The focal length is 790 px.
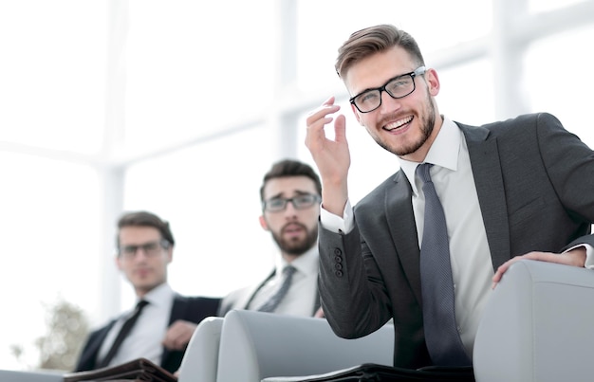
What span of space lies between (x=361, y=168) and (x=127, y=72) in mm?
3284

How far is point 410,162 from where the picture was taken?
2.41 meters

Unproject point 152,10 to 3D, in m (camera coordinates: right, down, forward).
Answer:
(-1.32, -1.64, 7.18)

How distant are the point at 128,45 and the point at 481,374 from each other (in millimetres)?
6260

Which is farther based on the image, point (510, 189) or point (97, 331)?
point (97, 331)

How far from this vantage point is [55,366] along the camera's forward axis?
6289mm

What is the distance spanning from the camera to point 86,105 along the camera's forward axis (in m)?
7.31

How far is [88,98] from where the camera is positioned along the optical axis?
734cm

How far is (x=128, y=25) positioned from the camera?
7.46 metres

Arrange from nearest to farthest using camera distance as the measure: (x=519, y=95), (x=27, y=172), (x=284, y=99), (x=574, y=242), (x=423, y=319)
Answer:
1. (x=574, y=242)
2. (x=423, y=319)
3. (x=519, y=95)
4. (x=284, y=99)
5. (x=27, y=172)

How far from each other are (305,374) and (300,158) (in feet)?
10.8

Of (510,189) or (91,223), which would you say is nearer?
(510,189)

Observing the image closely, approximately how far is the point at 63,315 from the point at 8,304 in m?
0.45

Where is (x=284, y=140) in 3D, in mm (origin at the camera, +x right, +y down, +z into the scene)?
(-91, -357, 5602)

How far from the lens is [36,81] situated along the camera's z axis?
6953 millimetres

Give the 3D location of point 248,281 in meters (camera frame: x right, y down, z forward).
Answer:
(-0.36, 0.68, 5.85)

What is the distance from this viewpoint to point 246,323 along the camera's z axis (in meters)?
2.27

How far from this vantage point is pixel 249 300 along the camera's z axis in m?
3.76

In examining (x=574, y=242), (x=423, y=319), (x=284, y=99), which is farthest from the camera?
(x=284, y=99)

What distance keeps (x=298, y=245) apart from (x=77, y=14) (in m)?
4.56

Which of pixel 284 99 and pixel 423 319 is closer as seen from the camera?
pixel 423 319

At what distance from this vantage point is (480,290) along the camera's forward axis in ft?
7.22

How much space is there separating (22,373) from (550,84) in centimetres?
286
